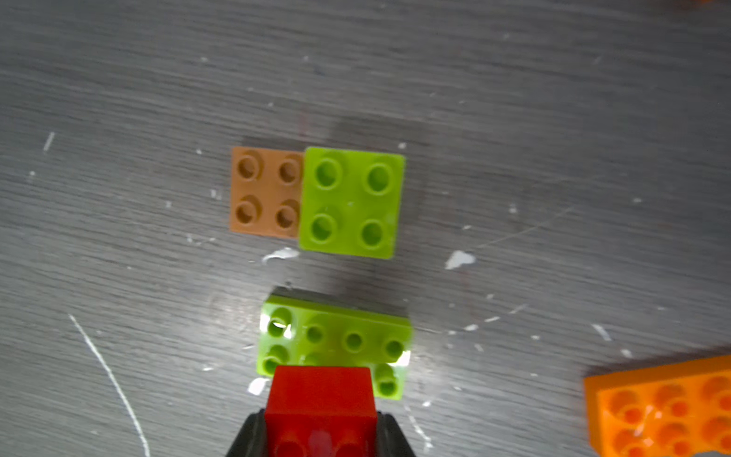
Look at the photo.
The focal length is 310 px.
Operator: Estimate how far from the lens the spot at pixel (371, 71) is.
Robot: Approx. 12.4 centimeters
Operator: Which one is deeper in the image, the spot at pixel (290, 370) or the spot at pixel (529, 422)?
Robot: The spot at pixel (529, 422)
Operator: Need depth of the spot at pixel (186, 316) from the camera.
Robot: Approx. 13.5 centimeters
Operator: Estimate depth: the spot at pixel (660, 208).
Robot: Approx. 13.0 centimeters
